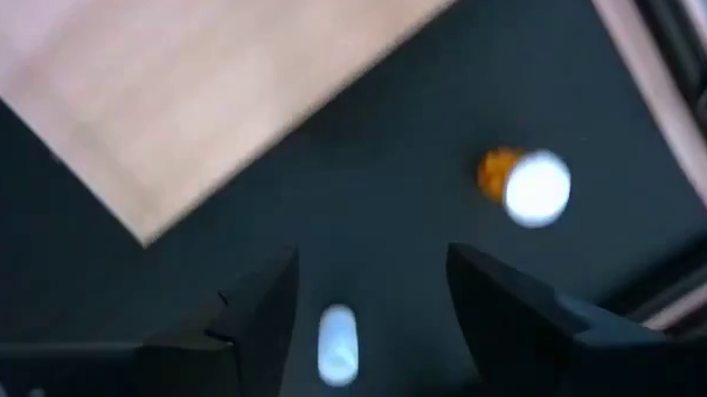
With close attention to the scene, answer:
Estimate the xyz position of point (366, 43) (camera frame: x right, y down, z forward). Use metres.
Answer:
(0.008, -0.103, 0.254)

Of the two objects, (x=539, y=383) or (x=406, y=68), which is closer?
(x=539, y=383)

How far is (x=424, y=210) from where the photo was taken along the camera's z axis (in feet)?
1.083

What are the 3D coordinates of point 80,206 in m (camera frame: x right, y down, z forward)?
(-0.229, 0.006, 0.310)

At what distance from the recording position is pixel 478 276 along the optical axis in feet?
0.281

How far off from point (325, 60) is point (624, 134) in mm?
259

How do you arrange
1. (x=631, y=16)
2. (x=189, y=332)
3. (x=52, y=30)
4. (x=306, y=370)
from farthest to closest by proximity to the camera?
1. (x=306, y=370)
2. (x=631, y=16)
3. (x=52, y=30)
4. (x=189, y=332)

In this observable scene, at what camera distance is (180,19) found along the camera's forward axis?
0.243 metres

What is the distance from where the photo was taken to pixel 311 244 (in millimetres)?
333

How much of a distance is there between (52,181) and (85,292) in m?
0.104

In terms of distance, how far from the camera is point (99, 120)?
0.837 ft

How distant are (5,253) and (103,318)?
0.322 ft

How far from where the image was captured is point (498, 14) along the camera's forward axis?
294 millimetres

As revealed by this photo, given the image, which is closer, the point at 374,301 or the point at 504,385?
the point at 504,385

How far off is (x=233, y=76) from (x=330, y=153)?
0.319 ft

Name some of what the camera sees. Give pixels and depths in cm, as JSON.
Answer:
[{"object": "white bottle", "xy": [338, 340], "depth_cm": 30.3}, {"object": "orange bottle", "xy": [524, 185], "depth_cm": 26.1}]

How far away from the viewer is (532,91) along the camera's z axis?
1.017ft

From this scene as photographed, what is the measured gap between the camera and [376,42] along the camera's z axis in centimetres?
25.4
